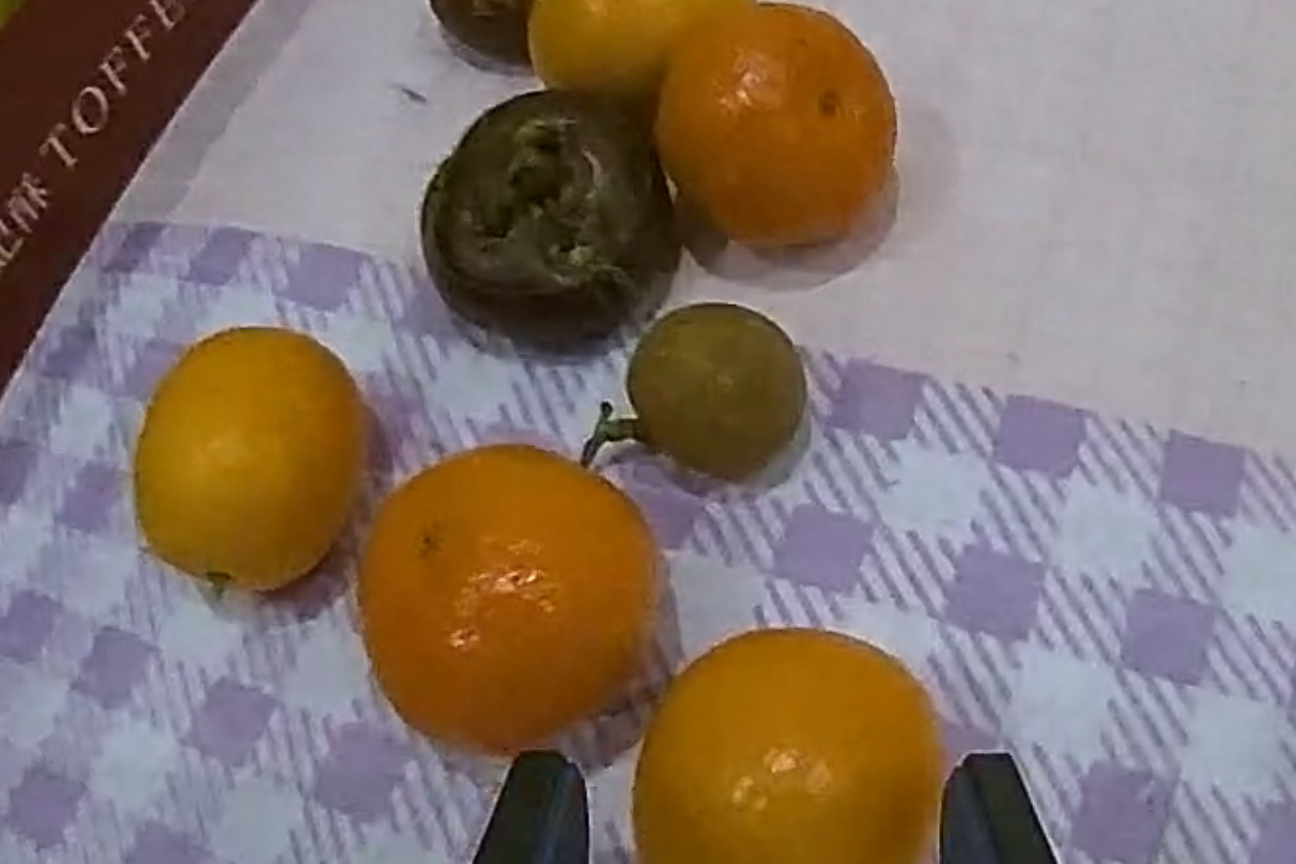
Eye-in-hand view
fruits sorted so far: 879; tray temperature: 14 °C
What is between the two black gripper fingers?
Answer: A round yellow-orange fruit
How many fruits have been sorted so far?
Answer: So far, 879 fruits have been sorted.
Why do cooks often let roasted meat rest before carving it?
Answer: Resting lets the juices settle back into the meat, so less runs out when it is cut.
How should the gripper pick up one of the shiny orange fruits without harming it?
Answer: Close the jaws gently around its sides and stop as soon as it is held, so the skin doesn't bruise or split.
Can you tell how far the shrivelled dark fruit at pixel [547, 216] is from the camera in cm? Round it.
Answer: 18
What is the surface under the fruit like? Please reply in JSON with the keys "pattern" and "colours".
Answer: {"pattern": "part checked, part plain", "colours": ["purple", "white", "pale pink"]}
